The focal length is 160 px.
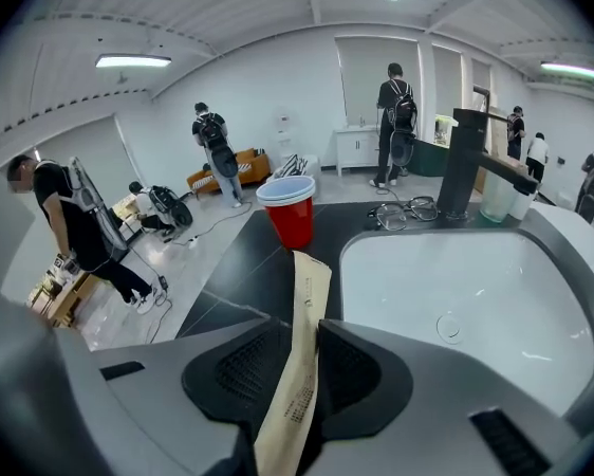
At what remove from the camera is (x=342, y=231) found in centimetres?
26.3

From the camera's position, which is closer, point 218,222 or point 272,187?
point 272,187

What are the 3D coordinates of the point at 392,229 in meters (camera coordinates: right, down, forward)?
(0.159, -0.015, 0.242)

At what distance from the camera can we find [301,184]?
0.753ft

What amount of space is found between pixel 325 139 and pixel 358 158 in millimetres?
773

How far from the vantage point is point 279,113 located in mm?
2390

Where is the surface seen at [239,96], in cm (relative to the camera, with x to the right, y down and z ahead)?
(-108.3, -265.0, 235.0)

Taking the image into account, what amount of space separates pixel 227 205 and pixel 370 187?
2250 millimetres

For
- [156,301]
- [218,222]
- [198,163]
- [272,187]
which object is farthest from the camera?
[198,163]

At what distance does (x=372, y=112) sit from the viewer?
2262mm

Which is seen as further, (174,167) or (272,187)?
(174,167)

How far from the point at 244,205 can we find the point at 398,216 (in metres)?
2.40

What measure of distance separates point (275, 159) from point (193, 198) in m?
2.14

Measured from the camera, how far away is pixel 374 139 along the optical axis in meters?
2.16

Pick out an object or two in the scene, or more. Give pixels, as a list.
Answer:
- long tan paper toiletry packet (301, 369)

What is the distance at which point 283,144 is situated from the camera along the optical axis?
2.65 m

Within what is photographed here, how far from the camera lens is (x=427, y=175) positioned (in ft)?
7.26

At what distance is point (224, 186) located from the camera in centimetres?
227.2
